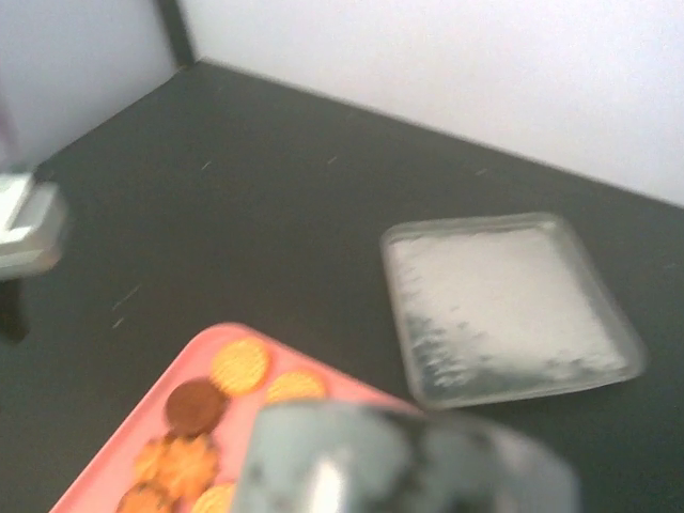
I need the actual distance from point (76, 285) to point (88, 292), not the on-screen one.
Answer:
0.017m
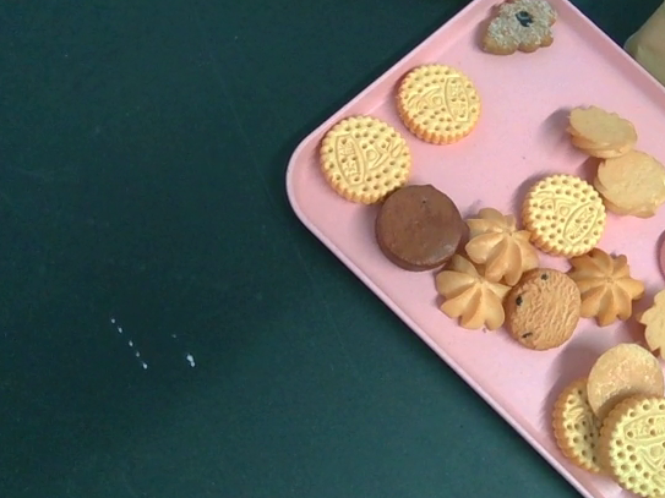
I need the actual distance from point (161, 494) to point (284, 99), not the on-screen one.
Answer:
0.206m
